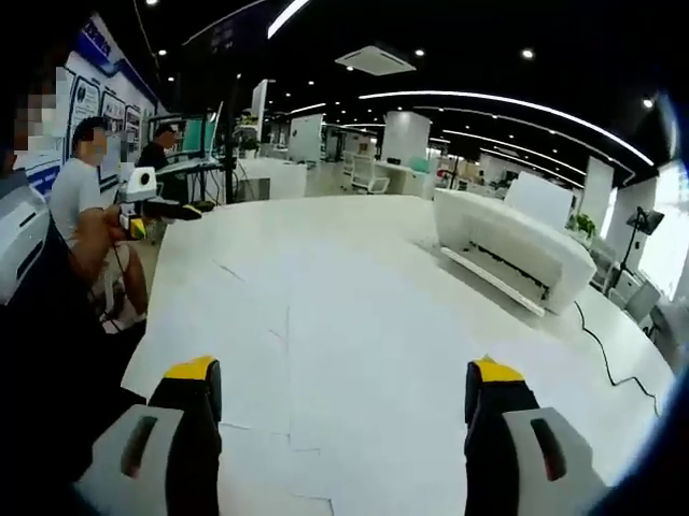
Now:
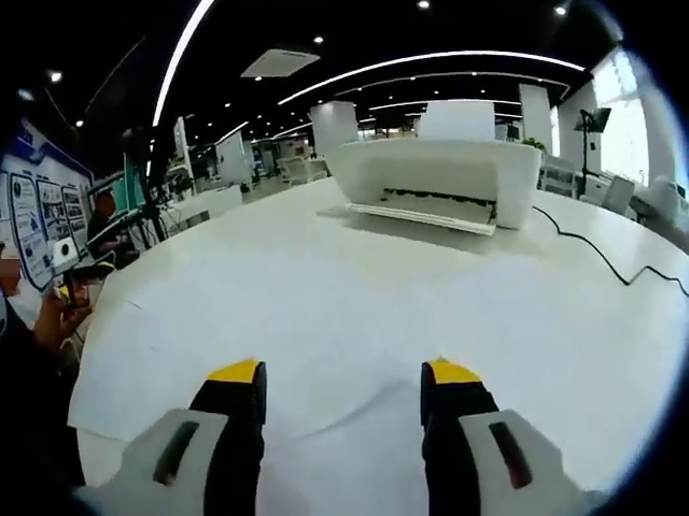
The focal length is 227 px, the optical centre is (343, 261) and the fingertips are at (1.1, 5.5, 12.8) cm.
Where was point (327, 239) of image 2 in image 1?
[416, 269]
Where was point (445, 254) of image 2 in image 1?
[507, 319]
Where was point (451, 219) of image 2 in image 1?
[515, 292]
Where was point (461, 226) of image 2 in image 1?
[521, 300]
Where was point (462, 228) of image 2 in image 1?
[522, 302]
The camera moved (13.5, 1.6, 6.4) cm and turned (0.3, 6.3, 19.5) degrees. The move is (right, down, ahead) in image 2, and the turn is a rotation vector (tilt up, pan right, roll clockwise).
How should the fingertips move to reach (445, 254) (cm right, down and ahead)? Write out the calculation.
In image 1: (507, 319)
Lens distortion: too large to triangulate
Estimated depth ≈ 27.3 cm
Right of the camera ≈ 13.1 cm
Down from the camera ≈ -1.0 cm
From the fingertips = (right, down, depth) - fingertips = (13.1, -1.0, 27.3) - (1.1, 5.5, 12.8) = (12.0, -6.5, 14.5) cm
Is that point where the fingertips would close? no
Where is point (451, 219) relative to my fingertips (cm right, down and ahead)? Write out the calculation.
In image 1: (515, 292)
Lens distortion: too large to triangulate
Estimated depth ≈ 29.4 cm
Right of the camera ≈ 15.4 cm
Down from the camera ≈ -6.0 cm
From the fingertips = (right, down, depth) - fingertips = (15.4, -6.0, 29.4) - (1.1, 5.5, 12.8) = (14.3, -11.5, 16.6) cm
Is that point where the fingertips would close? no
